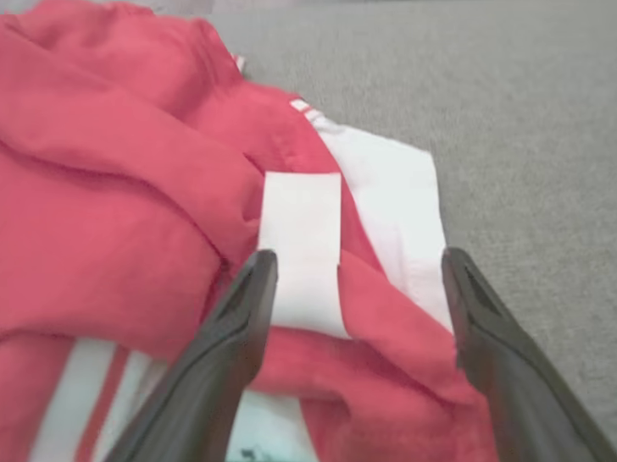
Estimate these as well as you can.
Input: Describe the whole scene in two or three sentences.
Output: A crumpled red and white piece of fabric, which looks like clothing, lies on a plain grey surface. Two dark gripper fingers reach in from the bottom of the view, one on each side of part of the fabric.
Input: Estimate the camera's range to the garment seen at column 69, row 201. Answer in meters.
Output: 0.121 metres.
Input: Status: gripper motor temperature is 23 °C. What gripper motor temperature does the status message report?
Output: The reported gripper motor temperature is 23 °C.
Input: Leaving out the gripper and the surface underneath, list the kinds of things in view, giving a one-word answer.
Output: Fabric
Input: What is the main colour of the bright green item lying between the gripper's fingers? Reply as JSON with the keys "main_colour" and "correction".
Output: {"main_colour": "red", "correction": "The item is not bright green; it is mainly red with white parts."}
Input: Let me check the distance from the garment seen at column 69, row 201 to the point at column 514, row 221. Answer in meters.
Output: 0.144 metres.
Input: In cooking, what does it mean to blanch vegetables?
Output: Blanching means briefly boiling vegetables and then cooling them quickly in ice water.
